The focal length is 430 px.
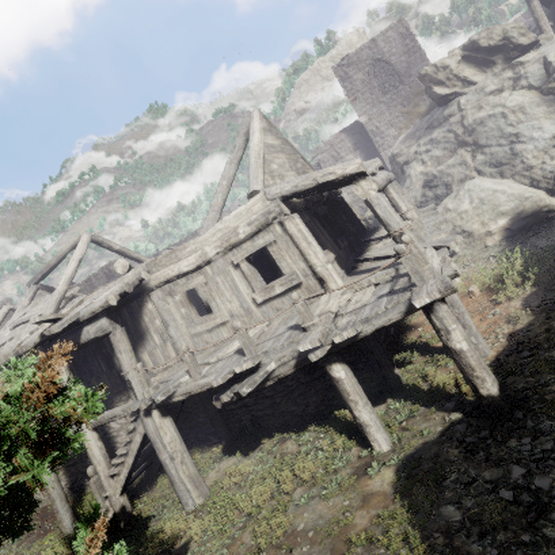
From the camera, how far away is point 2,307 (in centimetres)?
2111

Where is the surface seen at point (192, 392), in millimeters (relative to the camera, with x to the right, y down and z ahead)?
(-2008, 2589, 10032)

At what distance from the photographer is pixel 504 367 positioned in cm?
958

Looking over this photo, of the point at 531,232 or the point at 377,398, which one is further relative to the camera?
the point at 531,232

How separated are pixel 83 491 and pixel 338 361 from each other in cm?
1182

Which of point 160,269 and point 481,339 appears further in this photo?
point 160,269

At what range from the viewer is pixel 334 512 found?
8170 mm

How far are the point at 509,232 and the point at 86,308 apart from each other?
14.5 m

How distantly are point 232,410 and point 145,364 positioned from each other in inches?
120

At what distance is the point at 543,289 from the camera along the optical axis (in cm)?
1175

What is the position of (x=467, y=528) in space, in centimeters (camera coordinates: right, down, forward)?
(245, 329, 656)

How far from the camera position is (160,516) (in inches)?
440

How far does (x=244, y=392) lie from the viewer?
28.8 ft

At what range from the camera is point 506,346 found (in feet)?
33.6

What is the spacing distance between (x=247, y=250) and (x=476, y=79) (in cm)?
1393

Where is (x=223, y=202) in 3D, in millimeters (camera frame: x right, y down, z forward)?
(-1891, -2581, 14440)

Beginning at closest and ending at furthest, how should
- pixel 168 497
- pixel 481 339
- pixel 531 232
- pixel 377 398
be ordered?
pixel 481 339 → pixel 377 398 → pixel 168 497 → pixel 531 232

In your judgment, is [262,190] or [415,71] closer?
[262,190]

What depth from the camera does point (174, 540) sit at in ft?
31.6

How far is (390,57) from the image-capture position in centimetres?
3236

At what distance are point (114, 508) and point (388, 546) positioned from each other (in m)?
7.83

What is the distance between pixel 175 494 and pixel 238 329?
18.3 feet

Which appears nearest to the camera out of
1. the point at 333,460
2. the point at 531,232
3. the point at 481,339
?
the point at 333,460
